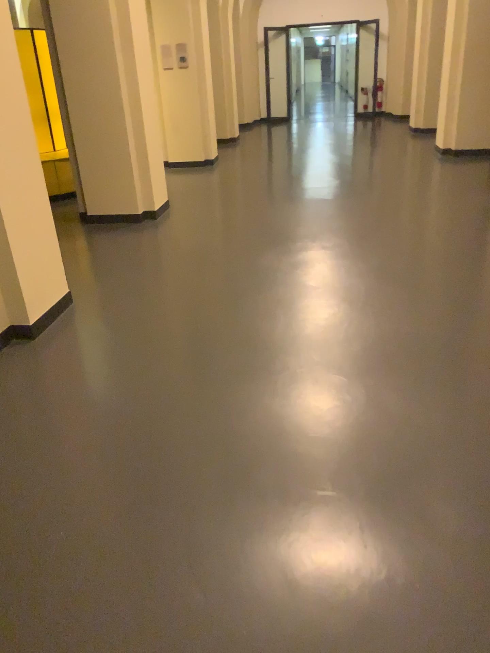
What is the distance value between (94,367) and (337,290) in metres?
1.63

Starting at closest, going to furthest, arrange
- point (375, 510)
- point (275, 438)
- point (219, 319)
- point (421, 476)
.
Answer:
point (375, 510) → point (421, 476) → point (275, 438) → point (219, 319)

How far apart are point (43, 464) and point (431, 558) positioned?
57.0 inches

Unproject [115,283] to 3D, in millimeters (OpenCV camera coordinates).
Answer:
(-945, -265, 3949)

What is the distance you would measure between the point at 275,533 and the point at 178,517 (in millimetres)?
334

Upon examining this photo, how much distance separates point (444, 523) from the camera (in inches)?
68.3

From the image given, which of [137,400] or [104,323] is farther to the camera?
[104,323]

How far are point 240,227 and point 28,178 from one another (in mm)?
2294

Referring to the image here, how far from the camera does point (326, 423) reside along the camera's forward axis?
7.40 ft

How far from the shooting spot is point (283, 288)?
143 inches

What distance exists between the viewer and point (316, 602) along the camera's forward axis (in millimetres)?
1504

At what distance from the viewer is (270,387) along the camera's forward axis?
2.54 metres

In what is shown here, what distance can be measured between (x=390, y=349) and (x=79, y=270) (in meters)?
2.53

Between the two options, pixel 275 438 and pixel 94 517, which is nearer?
pixel 94 517

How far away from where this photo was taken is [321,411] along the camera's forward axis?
2344 mm

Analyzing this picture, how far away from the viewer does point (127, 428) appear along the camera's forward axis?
230 centimetres

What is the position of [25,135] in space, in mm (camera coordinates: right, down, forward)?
(-1209, -1020, 2986)

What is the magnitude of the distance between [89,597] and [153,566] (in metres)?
0.20

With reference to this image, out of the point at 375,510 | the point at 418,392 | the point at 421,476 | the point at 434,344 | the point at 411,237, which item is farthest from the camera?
the point at 411,237

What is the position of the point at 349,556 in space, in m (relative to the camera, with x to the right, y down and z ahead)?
(0.32, 0.72, 1.64)

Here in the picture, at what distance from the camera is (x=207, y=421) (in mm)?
2320

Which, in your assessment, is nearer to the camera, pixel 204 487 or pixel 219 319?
pixel 204 487

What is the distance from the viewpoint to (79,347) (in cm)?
306
